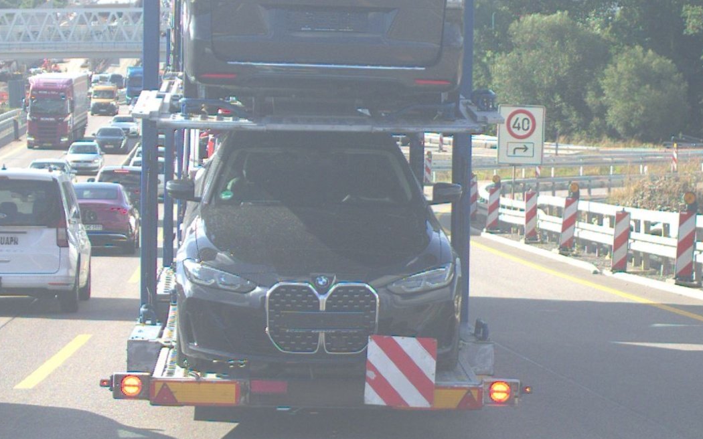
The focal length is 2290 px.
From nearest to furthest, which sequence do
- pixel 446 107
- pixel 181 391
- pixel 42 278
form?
pixel 181 391, pixel 446 107, pixel 42 278

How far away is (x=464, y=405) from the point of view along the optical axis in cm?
1414

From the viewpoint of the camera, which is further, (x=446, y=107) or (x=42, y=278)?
(x=42, y=278)

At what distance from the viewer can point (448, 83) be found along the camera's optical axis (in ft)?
47.9

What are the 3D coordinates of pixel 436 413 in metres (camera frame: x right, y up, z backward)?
(0.51, -1.16, -13.88)

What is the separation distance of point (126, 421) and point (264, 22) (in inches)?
120

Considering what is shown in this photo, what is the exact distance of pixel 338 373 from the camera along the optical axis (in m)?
15.7

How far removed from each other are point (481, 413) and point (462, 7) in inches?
101

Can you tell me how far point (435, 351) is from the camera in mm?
13862

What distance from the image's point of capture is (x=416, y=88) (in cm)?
1460

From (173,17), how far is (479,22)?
351cm

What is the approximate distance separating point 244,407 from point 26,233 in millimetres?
13958

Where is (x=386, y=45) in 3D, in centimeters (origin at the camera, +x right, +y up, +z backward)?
(22, 110, -1458)

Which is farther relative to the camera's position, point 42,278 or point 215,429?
point 42,278

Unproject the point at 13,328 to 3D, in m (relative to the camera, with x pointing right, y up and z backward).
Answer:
(-3.75, -1.21, -25.40)

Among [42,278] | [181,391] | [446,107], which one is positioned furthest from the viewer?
[42,278]

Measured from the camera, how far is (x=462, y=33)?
47.3ft

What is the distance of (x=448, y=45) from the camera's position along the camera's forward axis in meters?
14.6

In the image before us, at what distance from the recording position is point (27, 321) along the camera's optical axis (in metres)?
26.7

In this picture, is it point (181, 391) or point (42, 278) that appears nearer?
point (181, 391)

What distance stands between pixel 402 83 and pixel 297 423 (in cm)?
263

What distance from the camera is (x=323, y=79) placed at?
1458cm

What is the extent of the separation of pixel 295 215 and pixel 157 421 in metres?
2.09
